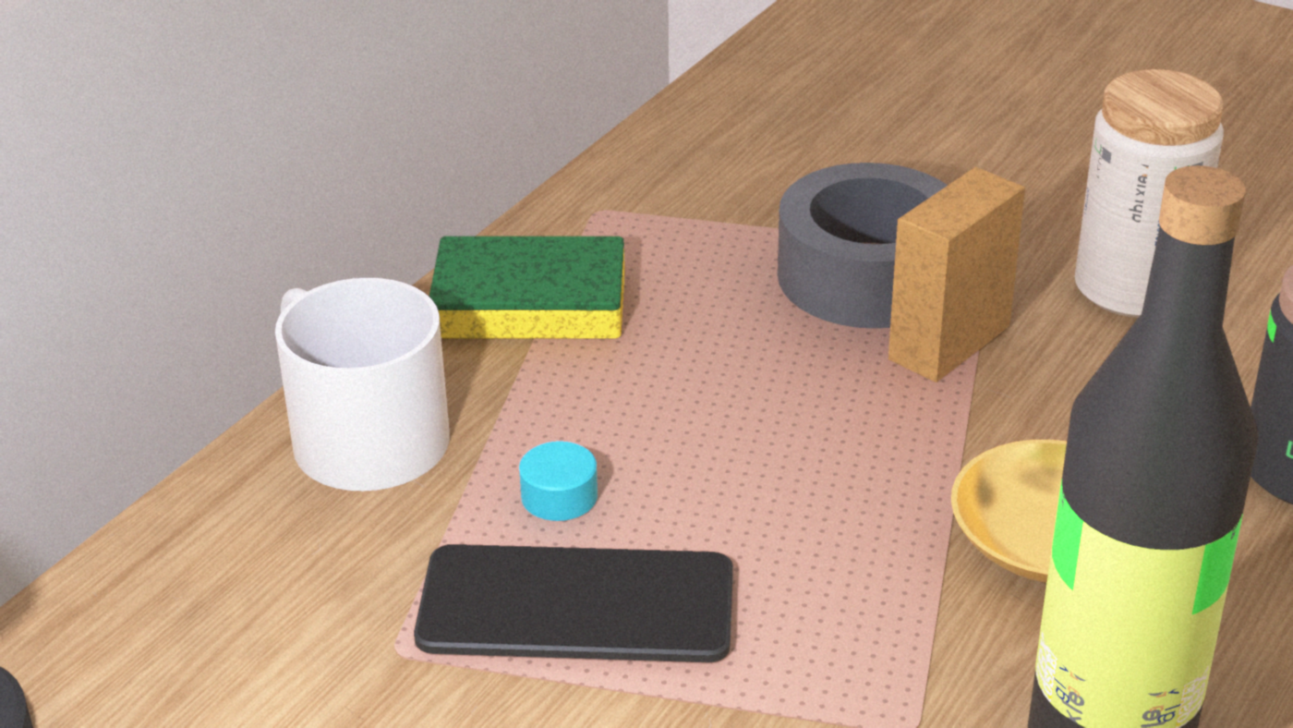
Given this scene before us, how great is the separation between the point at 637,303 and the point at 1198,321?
50.2 cm

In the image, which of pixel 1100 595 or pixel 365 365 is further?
pixel 365 365

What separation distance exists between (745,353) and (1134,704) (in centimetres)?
38.2

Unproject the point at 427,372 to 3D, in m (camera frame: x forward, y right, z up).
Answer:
(1.085, -0.117, -0.005)

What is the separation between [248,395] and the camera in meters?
1.533

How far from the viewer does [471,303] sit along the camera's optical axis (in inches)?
47.21

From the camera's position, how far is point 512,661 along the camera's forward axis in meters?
0.996

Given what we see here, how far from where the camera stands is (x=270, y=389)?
5.095ft

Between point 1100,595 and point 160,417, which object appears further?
point 160,417

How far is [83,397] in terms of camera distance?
1.376m

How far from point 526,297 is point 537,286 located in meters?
0.013

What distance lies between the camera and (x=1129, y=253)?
3.920ft

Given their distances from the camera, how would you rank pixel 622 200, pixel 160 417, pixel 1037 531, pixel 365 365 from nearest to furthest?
pixel 1037 531, pixel 365 365, pixel 622 200, pixel 160 417

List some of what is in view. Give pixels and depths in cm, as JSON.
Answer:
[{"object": "cylinder", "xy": [558, 480], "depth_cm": 107.2}, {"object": "phone", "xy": [576, 603], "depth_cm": 101.7}]

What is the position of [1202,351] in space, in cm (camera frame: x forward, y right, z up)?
(80.0, 21.9, 0.5)

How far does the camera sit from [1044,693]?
920 mm

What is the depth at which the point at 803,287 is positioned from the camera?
4.021ft

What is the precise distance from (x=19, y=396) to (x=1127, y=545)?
779mm
